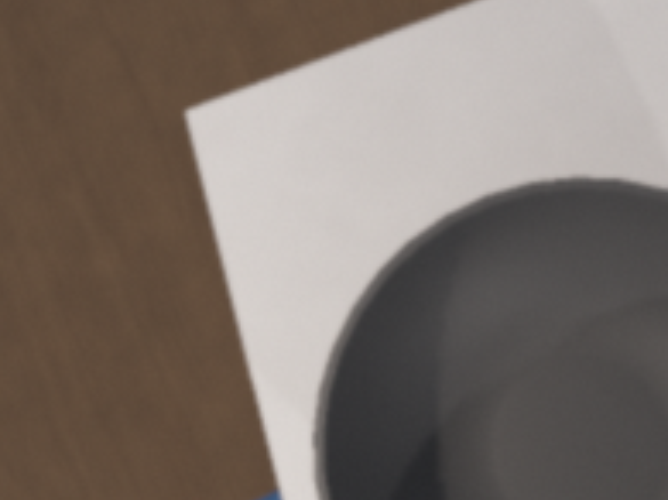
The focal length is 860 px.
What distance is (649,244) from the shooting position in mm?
222

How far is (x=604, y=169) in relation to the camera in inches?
10.01

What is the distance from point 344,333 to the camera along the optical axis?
0.22 metres

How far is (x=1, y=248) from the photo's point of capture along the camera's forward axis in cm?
140.9

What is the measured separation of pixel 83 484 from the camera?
126.9 cm
